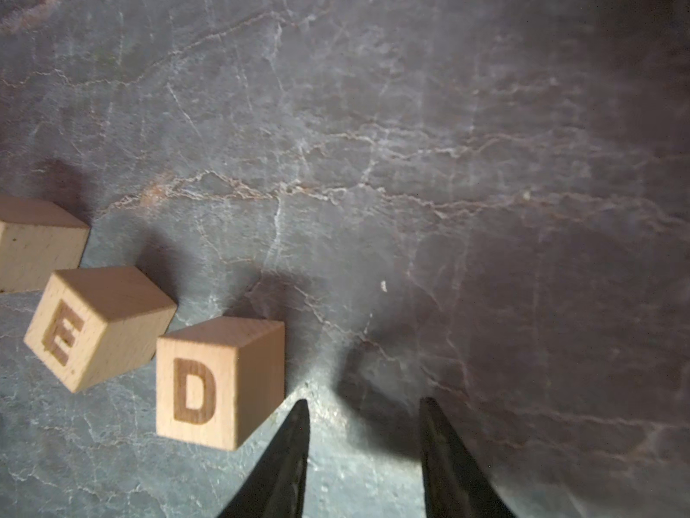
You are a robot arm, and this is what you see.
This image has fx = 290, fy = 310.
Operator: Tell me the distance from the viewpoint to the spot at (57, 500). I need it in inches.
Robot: 6.1 inches from the camera.
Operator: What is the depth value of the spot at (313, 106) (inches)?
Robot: The spot at (313, 106) sits about 4.3 inches away.
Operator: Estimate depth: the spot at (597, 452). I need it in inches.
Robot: 3.4 inches or so.
